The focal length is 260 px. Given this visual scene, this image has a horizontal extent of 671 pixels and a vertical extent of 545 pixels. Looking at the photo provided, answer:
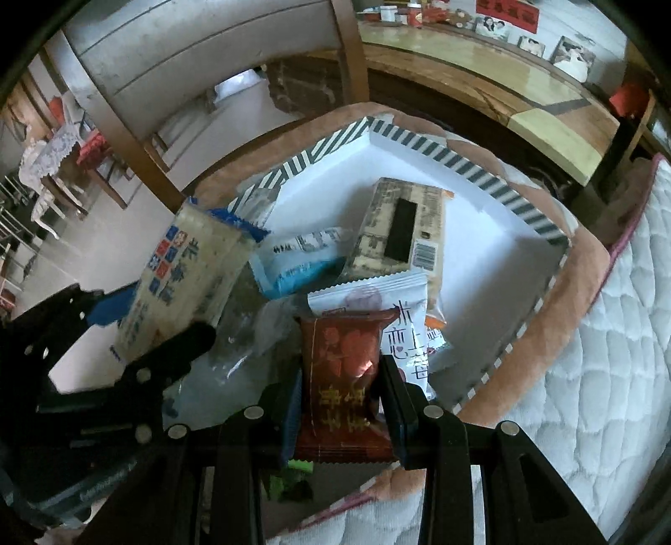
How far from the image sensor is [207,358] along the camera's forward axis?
0.178 m

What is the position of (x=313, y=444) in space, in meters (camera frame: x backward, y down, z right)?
(-0.094, 0.060, -0.010)

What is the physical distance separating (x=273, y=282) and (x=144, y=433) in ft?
0.371

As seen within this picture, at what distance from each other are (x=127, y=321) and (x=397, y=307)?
0.160 meters

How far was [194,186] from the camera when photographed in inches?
11.98

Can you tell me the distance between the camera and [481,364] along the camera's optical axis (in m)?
0.135

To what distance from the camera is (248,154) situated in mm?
290

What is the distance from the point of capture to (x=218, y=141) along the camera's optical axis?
3.941 feet

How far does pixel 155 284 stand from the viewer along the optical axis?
0.121 m

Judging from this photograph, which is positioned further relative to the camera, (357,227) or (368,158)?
(368,158)

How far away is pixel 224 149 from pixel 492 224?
4.683 ft

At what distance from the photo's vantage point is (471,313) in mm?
162

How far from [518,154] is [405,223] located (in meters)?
0.377

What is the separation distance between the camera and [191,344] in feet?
0.362

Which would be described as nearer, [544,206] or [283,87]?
[544,206]

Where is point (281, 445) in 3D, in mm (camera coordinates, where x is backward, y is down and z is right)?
(-70, 46, -18)

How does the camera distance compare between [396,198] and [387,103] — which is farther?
[387,103]

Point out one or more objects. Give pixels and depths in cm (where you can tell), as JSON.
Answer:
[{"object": "striped box", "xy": [461, 162], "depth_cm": 17.8}, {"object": "wooden chair", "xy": [167, 62]}, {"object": "white pouch", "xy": [402, 319], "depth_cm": 12.9}, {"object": "tan boxed snack", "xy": [402, 226], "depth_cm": 16.1}, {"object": "dark red snack packet", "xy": [344, 377], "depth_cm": 10.3}, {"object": "brown cushion", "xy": [587, 273]}]
